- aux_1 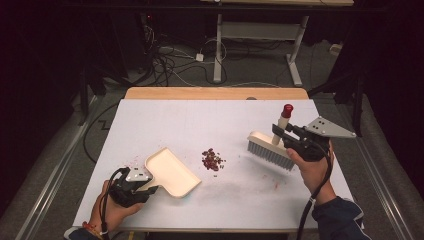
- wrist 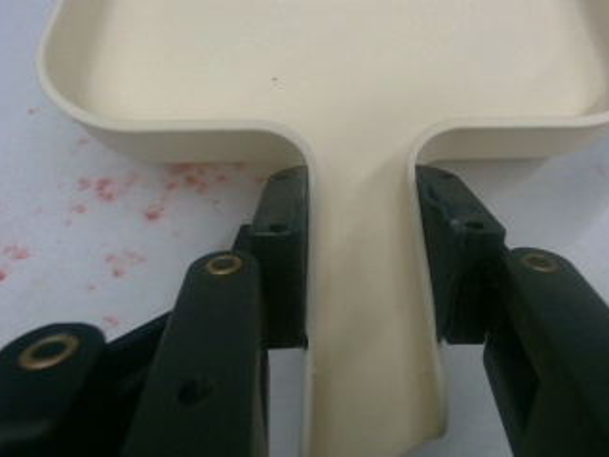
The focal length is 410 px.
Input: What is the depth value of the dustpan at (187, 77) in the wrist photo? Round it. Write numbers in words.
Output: Twelve centimetres.
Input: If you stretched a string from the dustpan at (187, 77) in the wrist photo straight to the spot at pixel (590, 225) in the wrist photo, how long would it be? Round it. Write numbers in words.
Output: Thirteen centimetres.
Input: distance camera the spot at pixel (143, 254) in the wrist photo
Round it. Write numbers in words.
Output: Fourteen centimetres.
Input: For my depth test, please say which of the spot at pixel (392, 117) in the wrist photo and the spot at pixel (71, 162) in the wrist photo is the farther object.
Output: The spot at pixel (71, 162) in the wrist photo.
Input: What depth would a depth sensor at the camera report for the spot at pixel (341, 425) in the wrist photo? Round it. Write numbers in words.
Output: Nine centimetres.
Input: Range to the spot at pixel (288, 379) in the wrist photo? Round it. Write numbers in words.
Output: Eleven centimetres.
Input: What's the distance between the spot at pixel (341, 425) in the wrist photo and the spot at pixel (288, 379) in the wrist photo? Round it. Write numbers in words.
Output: Three centimetres.
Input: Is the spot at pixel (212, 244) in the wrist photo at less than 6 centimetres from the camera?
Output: No.
